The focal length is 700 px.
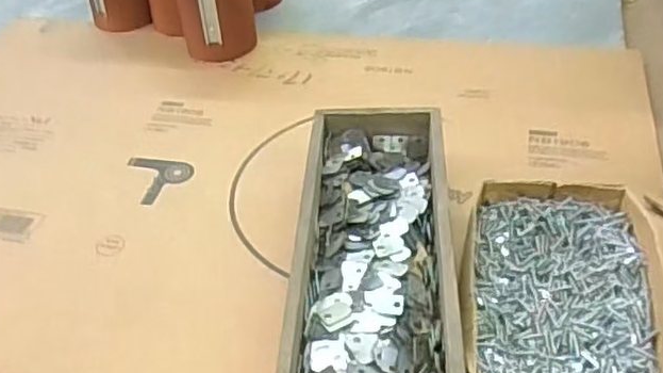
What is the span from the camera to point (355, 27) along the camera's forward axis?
0.793m

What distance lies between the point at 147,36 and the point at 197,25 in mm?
109

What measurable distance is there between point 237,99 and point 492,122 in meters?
0.243

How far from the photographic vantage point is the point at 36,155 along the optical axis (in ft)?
2.079

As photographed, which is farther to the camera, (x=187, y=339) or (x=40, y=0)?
(x=40, y=0)

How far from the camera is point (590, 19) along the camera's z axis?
0.776 metres

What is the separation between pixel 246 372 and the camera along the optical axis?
0.452m

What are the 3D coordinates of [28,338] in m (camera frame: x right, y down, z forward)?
(-0.211, 0.105, 0.471)

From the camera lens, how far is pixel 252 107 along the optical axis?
68.1 cm

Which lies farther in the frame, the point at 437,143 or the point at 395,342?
the point at 437,143

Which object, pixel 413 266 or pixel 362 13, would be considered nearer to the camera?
pixel 413 266

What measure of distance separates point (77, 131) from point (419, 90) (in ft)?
1.095

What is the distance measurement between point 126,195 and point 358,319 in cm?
24.8

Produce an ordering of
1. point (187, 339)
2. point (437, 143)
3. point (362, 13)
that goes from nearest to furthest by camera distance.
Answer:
point (187, 339) → point (437, 143) → point (362, 13)

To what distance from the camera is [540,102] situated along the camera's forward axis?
0.659 meters

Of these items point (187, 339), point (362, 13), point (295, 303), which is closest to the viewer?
point (295, 303)

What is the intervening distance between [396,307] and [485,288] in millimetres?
58

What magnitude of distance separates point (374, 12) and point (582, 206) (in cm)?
40.4

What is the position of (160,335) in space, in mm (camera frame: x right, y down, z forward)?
(-119, 103, 480)

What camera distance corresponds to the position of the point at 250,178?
596 millimetres

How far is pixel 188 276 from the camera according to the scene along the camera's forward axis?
1.696 ft

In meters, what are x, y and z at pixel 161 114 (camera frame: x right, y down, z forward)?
(-0.166, -0.070, 0.673)

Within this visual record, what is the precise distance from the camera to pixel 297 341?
0.401 meters
